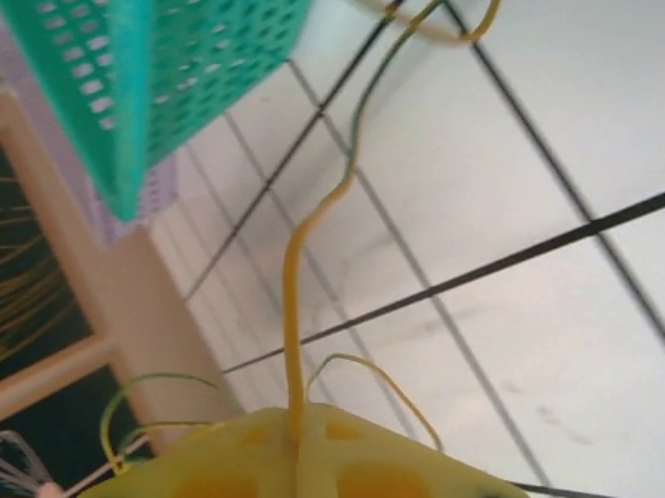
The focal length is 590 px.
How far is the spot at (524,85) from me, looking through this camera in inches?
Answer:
It's 7.2 inches away.
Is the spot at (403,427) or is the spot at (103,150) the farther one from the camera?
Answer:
The spot at (403,427), by depth.
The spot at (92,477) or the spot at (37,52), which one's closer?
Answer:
Should be the spot at (37,52).
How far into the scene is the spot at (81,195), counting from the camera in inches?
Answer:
Roughly 21.9 inches.
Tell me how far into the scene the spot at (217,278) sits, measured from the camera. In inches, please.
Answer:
Roughly 22.1 inches from the viewpoint.
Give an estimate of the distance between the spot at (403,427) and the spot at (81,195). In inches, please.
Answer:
Around 15.0 inches, point to point.
